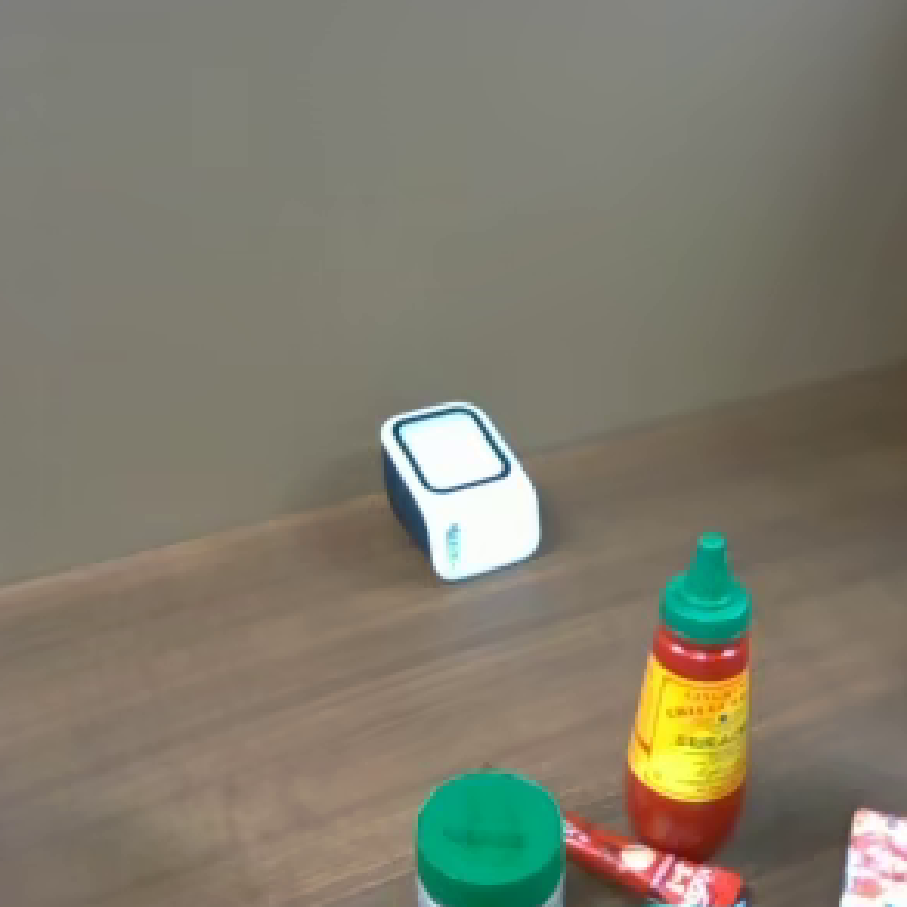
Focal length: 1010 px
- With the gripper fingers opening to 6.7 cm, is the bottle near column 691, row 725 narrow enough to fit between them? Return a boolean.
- True
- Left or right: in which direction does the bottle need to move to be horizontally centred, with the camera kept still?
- Left.
